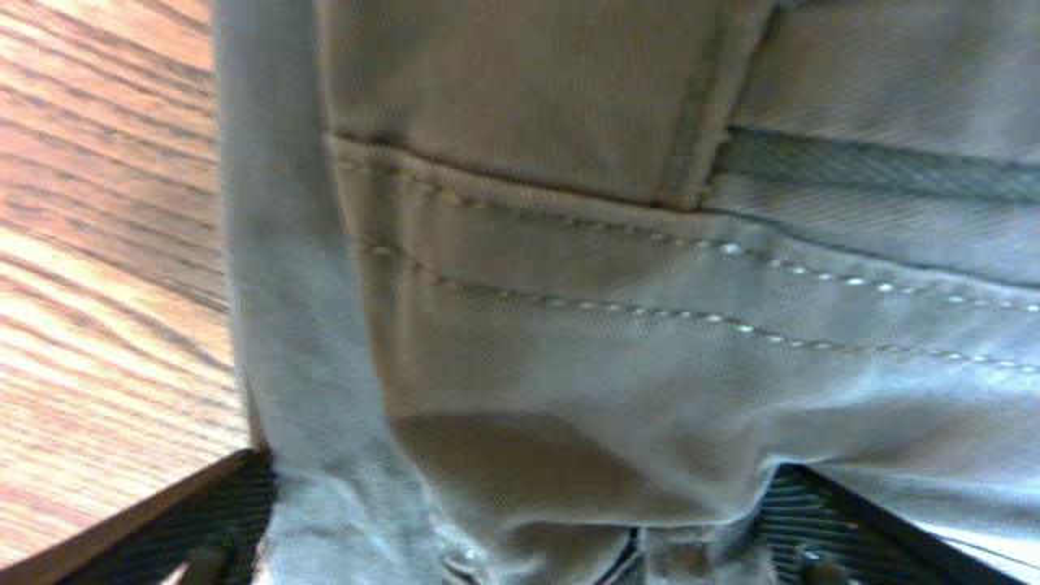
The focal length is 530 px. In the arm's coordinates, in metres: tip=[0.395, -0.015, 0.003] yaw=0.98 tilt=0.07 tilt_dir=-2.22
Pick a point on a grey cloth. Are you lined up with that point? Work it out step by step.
Grey cloth: at (582, 316)
Spot straight below the gripper: (517, 480)
Offset right in the picture ≈ 0.010 m
Offset up in the picture ≈ 0.034 m
Picture right, in the arm's axes = (cos(yaw), sin(yaw)) = (cos(0.98), sin(0.98)) = (0.557, 0.830)
Picture up, in the arm's axes = (-sin(yaw), cos(yaw)) = (-0.830, 0.557)
Move = offset right × picture right + offset up × picture up = 0.010 × (0.557, 0.830) + 0.034 × (-0.830, 0.557) = (-0.023, 0.027) m
Goal = tip + move = (0.395, -0.015) + (-0.023, 0.027) = (0.372, 0.012) m
Length of the move = √((-0.023)² + 0.027²) = 0.035 m
Lined up (within 0.02 m)? 0.035 ≥ 0.02, so no
